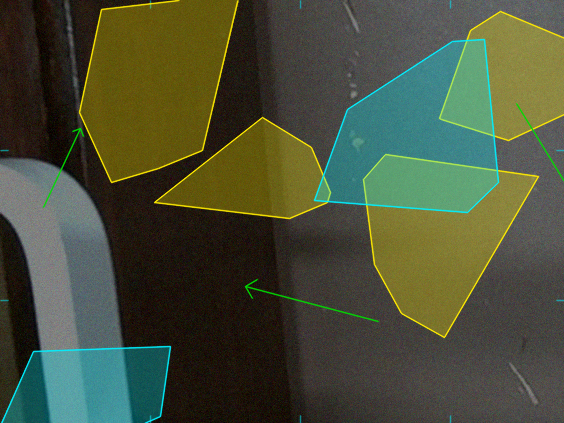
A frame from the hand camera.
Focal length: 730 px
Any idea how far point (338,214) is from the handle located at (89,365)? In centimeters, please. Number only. 15.4
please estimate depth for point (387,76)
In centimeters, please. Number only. 25.3
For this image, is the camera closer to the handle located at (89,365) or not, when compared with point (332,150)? Yes
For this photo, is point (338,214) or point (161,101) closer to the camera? point (161,101)
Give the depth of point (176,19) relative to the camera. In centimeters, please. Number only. 21.1
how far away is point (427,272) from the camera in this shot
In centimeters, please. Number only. 25.6
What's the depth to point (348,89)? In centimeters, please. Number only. 26.0
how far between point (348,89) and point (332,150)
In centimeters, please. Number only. 2.2
